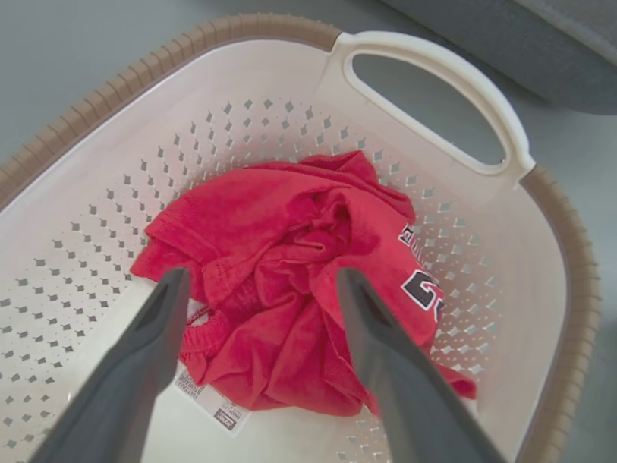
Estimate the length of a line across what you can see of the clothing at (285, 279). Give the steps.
True size ≈ 16.5 cm
Edges: (247, 168), (332, 414)
Apparent size = √((332 - 247)² + (414 - 168)²) = 260 px
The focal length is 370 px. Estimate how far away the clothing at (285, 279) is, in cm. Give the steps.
Distance = focal length × true size / apparent size = 370 × 16.5 / 260 = 23.5 cm
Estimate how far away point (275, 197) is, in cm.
21.8
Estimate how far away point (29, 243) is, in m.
0.176
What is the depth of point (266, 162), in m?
0.240
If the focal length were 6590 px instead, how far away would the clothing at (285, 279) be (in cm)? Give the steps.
Distance = focal length × true size / apparent size = 6590 × 16.5 / 260 = 418.2 cm
